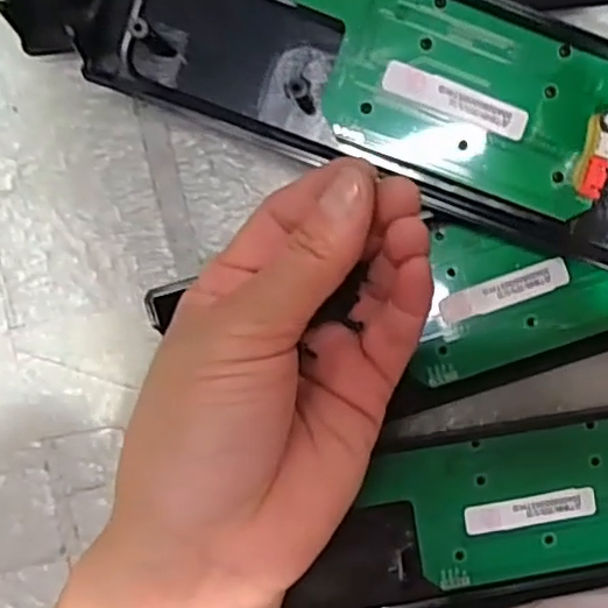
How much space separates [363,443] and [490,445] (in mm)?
64

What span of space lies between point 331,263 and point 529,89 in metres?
0.099

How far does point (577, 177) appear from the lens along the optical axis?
237 mm

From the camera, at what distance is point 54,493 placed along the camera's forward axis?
289 mm

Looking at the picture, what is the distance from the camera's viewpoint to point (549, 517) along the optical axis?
25.9cm

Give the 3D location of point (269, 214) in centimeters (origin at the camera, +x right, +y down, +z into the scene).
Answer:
(-0.8, -2.6, 23.3)

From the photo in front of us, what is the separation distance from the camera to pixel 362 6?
246 mm

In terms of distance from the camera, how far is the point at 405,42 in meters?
0.245

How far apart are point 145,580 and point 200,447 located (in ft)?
0.118

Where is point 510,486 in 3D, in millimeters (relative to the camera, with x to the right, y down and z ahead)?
(78, 68, 262)

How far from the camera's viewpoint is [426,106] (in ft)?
0.804

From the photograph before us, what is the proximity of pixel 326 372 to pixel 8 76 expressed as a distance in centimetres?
16.0

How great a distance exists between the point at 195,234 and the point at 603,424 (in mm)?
167

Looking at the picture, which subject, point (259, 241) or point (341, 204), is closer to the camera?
point (341, 204)

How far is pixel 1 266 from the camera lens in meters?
0.292

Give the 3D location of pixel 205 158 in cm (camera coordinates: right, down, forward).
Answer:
(-3.2, -5.2, 28.5)

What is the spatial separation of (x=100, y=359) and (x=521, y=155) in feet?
0.548

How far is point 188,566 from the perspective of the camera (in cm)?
19.1

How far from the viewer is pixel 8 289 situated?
29.2 centimetres
